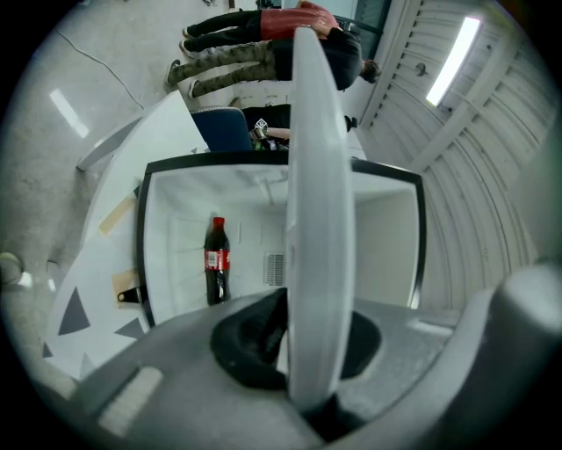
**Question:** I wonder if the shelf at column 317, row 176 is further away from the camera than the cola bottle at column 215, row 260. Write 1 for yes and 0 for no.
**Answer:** 0

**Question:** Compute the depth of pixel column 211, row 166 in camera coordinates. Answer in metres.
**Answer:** Approximately 0.174 metres.

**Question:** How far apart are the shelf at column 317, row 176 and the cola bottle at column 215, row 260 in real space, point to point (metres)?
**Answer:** Approximately 0.339 metres.

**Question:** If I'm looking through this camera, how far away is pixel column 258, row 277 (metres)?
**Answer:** Approximately 0.377 metres.

